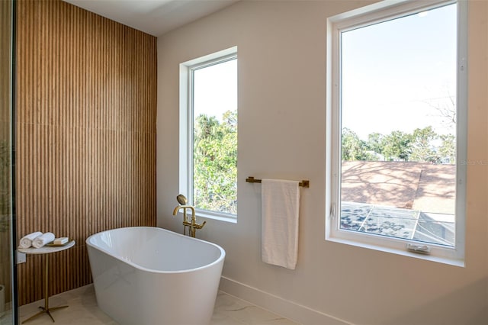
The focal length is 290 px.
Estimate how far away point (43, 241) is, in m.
2.34
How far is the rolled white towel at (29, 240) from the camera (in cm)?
229.7
